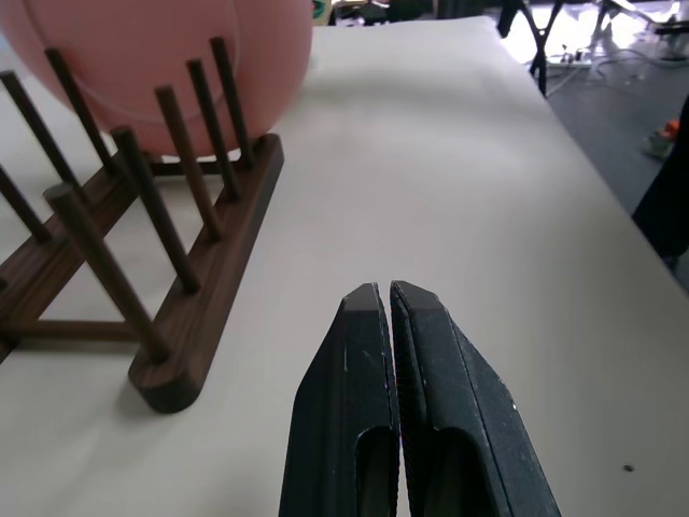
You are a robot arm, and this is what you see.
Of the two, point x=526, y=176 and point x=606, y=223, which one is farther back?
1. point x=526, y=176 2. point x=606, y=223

1

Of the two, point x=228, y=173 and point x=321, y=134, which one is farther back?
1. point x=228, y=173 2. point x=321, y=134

2

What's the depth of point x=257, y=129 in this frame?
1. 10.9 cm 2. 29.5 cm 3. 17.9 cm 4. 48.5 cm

2

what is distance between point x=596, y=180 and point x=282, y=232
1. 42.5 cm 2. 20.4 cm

2

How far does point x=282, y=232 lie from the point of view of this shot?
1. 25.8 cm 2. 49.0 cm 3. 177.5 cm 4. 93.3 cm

1

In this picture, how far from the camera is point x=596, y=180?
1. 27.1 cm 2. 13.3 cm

1

